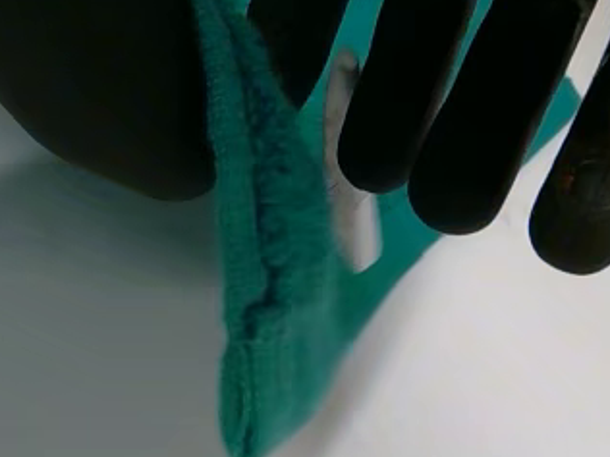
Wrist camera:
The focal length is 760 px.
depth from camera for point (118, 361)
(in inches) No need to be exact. Estimated at 7 inches.
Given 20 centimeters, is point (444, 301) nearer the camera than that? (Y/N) N
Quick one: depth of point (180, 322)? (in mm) I'd estimate 194 millimeters.
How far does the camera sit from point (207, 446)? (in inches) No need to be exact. 7 inches from the camera.
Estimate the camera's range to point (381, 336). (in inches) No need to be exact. Depth: 9 inches.
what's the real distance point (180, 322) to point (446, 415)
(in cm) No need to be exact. It's about 9 centimeters.
